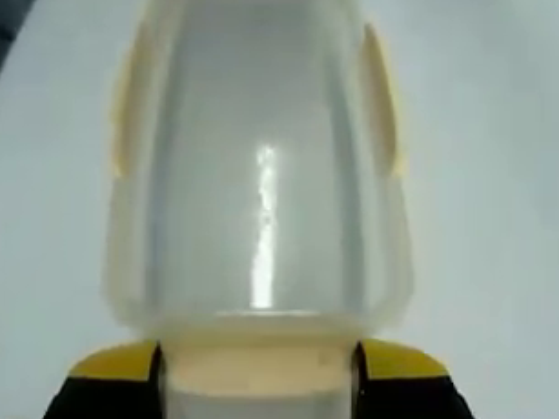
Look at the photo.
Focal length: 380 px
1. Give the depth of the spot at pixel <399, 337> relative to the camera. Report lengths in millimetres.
186
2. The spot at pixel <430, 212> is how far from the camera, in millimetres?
209
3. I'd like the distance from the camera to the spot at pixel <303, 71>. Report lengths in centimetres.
16.7
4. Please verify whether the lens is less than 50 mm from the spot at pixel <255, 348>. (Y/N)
N.
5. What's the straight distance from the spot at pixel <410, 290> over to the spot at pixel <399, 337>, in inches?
1.0
